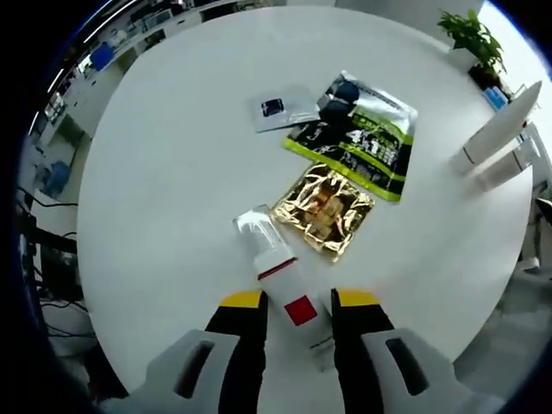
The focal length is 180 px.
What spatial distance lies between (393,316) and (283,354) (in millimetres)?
94

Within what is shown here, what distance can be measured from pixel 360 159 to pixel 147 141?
0.805 feet

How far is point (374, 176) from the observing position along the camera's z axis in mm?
150

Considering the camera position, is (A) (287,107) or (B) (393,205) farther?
(A) (287,107)

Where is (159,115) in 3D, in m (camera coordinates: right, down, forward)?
(-0.183, -0.134, 0.174)

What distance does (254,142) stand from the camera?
6.21 inches

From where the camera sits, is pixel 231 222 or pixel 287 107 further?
pixel 287 107

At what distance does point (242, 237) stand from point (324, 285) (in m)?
0.070

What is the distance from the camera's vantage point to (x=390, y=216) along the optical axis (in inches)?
5.55

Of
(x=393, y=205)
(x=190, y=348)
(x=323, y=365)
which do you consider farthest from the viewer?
(x=393, y=205)

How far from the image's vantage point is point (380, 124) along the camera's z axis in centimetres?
16.6

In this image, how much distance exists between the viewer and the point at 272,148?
0.156 m

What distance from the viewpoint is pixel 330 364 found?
106mm

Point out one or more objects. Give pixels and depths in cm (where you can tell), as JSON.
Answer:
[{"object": "white tube", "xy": [500, 129]}, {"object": "potted plant", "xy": [472, 34]}, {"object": "gold foil sachet", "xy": [326, 210], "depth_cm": 14.1}, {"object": "white table", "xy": [172, 172], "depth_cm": 14.9}, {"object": "small grey sachet", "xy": [283, 109], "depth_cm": 16.8}]

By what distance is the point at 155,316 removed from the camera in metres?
0.111

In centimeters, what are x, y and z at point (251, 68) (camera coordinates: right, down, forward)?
(-6.0, -20.7, 19.7)

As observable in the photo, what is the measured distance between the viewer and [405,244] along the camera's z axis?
13.5cm

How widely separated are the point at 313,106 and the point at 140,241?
0.734 ft
